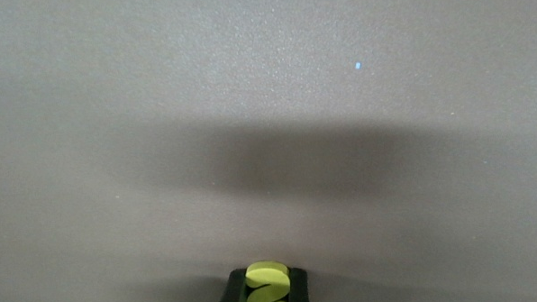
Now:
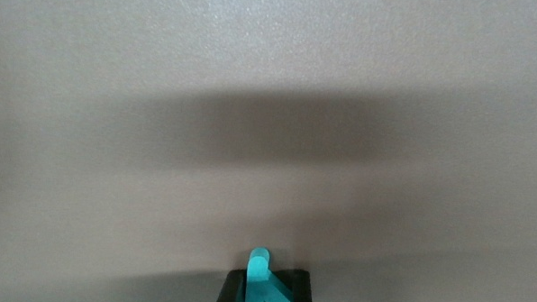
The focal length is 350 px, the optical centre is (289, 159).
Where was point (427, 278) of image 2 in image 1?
out of view
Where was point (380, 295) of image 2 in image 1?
out of view
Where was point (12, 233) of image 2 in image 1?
out of view
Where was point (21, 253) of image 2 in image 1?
out of view
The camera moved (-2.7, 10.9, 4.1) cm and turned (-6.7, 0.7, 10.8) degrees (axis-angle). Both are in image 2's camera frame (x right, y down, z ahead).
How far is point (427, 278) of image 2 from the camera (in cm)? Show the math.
Match in image 1: out of view, so can't triangulate
Estimated depth ≈ 15.5 cm
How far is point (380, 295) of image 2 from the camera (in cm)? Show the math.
Match in image 1: out of view, so can't triangulate
Estimated depth ≈ 15.7 cm
